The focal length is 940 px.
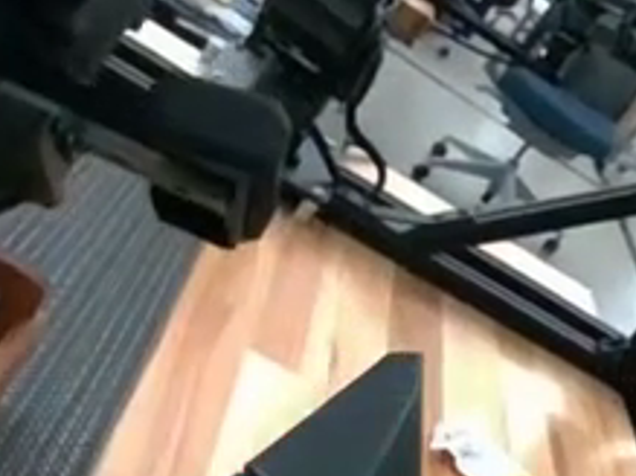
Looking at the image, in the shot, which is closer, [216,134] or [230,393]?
[216,134]

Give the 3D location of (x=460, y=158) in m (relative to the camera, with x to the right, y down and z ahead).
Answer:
(0.528, -0.294, 3.431)

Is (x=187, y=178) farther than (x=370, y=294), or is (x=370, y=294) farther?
(x=370, y=294)

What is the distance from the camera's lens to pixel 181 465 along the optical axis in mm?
438

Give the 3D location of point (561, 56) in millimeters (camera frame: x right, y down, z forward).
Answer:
(814, -607, 3057)

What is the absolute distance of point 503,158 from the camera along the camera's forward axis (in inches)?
140.65

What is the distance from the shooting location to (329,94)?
67.7cm

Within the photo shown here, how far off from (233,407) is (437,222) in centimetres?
28.6

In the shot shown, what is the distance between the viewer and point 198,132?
273 millimetres

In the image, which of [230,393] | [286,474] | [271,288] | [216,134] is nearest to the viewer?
[286,474]

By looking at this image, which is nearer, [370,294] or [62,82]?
[62,82]

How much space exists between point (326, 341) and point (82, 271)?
0.153m

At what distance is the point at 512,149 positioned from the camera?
141.09 inches

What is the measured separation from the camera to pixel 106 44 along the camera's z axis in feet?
0.950

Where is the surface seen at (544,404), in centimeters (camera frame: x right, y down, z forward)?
(16.6, 12.2, 67.3)

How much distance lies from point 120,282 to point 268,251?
13.4 cm

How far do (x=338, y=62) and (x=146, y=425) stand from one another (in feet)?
1.019

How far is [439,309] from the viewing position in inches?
27.88

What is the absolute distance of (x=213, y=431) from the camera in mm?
468

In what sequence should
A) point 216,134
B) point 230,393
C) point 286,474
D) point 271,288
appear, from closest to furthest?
point 286,474
point 216,134
point 230,393
point 271,288

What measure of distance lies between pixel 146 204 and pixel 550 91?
2533 millimetres

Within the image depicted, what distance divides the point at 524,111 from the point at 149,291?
8.570 ft

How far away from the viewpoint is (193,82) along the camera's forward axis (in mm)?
279
